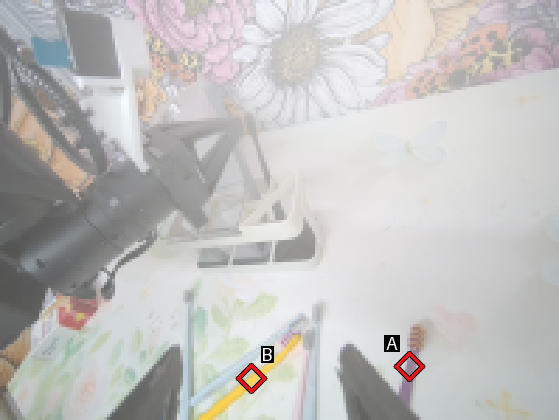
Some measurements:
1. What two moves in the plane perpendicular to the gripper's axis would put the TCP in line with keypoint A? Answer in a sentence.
Aiming the tool tip at keypoint A without moving forward requires 150 mm right and 143 mm down.
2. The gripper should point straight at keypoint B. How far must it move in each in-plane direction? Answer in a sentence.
Relative to where the gripper currently aims, keypoint B lies 14 mm left and 212 mm down.
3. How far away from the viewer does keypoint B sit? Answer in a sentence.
Looking through the camera, keypoint B is about 297 mm away.
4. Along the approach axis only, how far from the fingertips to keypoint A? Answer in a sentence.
Along the gripper's pointing direction, keypoint A lies ahead of the fingertips by 89 mm.
